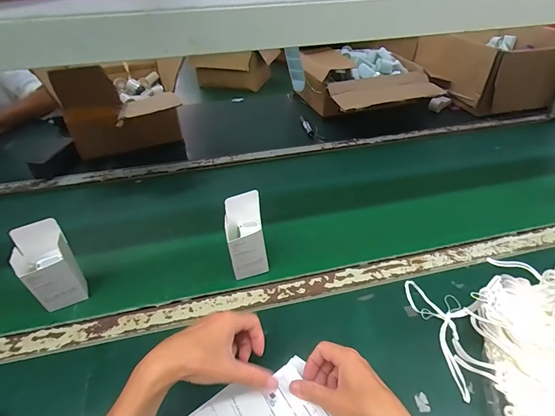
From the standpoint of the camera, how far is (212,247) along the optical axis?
2.276ft

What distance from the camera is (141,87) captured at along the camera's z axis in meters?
0.998

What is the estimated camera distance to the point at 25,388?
18.20 inches

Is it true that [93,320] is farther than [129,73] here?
No

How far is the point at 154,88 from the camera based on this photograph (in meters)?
1.046

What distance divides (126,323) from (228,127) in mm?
791

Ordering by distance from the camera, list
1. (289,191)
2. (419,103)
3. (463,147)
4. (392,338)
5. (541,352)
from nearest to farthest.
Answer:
(541,352) < (392,338) < (289,191) < (463,147) < (419,103)

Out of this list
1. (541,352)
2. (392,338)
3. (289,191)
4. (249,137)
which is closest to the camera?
(541,352)

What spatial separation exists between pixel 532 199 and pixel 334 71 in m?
0.618

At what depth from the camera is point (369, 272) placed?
0.615 meters

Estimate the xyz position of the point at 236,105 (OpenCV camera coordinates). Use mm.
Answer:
(-143, -356, 1183)

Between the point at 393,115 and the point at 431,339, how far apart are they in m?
0.734

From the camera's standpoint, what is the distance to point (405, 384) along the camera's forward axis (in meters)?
0.478

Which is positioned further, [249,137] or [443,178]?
[249,137]

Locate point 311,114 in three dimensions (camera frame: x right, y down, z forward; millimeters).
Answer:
(108, -292, 1063)

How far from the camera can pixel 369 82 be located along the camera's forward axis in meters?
1.009

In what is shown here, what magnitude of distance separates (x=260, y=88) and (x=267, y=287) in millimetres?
2498

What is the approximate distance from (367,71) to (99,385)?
3.336 feet

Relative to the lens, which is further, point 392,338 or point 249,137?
point 249,137

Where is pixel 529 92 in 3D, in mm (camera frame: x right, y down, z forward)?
(728, -332, 980)

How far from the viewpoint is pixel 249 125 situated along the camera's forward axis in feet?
4.024

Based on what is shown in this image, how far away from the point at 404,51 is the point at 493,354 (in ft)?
3.547

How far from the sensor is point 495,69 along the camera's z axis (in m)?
0.943
